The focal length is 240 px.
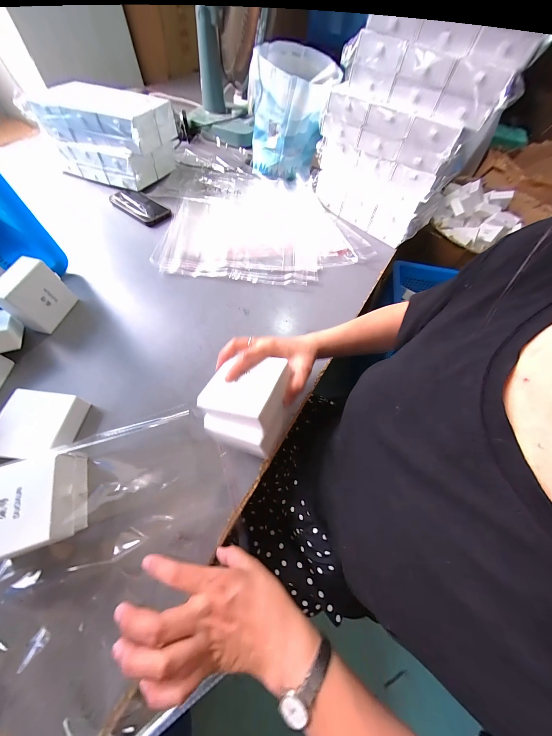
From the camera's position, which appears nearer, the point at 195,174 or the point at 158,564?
the point at 158,564

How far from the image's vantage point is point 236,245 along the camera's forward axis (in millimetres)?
760

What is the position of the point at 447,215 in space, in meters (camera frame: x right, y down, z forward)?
(0.839, -0.744, 1.174)

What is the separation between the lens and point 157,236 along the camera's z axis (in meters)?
0.628

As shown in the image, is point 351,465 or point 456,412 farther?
point 351,465

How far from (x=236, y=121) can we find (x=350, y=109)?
0.503m

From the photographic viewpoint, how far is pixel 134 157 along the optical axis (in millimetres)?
623

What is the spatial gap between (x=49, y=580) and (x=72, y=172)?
3.200 ft

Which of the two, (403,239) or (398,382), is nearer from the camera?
(398,382)

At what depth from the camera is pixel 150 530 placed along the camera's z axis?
33.4 cm

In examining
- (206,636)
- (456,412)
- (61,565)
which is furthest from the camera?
(61,565)

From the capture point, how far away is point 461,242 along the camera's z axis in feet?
3.667

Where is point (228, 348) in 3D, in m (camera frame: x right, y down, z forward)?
(-0.067, -0.028, 0.344)

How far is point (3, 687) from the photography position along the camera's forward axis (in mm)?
245

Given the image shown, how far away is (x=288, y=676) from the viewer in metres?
0.200

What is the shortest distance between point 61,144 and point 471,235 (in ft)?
5.184

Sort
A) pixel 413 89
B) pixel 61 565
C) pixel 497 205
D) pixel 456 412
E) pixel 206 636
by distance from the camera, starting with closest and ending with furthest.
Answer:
pixel 456 412
pixel 206 636
pixel 61 565
pixel 413 89
pixel 497 205

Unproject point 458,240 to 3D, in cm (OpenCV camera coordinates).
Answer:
(85.1, -59.5, 112.0)

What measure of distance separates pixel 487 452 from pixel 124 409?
0.514 metres

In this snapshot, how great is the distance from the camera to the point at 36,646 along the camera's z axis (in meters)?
0.258

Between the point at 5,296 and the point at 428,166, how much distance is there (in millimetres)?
830

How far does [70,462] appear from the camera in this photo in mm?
306

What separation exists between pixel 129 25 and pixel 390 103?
1.452 meters
